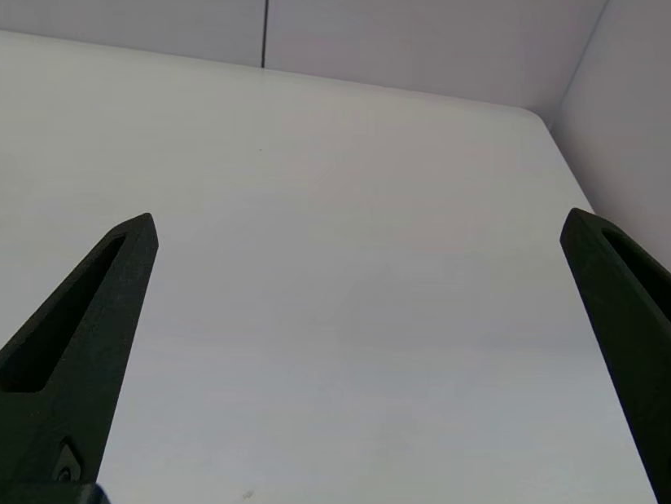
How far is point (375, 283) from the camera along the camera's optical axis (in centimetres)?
44.7

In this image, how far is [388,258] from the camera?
47.7 cm

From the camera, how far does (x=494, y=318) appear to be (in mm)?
445

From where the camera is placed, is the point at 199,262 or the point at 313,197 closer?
the point at 199,262

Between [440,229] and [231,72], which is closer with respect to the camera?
[440,229]

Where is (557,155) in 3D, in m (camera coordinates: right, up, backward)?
(0.285, 0.125, -0.711)

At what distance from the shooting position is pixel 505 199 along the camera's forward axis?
0.60 metres

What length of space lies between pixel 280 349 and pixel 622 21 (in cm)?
53.4

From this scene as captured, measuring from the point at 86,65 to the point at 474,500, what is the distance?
2.096ft

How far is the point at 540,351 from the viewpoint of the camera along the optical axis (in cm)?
42.9

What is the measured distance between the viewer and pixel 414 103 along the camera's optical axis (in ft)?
2.43

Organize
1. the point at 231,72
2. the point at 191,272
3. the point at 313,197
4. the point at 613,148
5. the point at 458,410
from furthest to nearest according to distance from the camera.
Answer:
the point at 231,72
the point at 613,148
the point at 313,197
the point at 191,272
the point at 458,410

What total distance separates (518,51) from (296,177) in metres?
0.34

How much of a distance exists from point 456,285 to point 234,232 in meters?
0.20

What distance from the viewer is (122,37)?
2.089ft

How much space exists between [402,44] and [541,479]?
1.672ft

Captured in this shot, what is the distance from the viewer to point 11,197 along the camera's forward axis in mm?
432

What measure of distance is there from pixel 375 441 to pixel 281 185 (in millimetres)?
279

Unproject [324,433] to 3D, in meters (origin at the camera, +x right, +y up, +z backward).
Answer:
(-0.007, -0.113, -0.327)

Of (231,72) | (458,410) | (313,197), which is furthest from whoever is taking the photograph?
(231,72)

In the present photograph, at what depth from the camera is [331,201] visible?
523mm

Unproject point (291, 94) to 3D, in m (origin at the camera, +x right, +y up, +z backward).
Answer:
(-0.058, 0.202, -0.678)

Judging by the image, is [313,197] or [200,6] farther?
[200,6]
